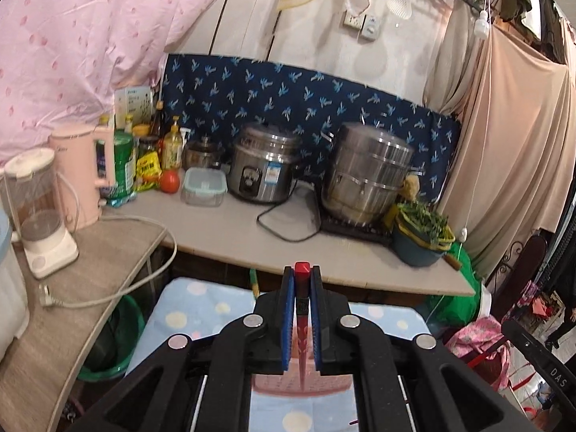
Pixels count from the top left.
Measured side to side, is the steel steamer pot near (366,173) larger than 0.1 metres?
yep
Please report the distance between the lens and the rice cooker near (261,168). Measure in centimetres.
80.7 centimetres
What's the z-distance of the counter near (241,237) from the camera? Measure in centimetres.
68.9 centimetres
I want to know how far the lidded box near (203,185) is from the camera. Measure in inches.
30.0 inches
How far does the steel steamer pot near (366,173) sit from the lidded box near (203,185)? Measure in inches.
20.7 inches
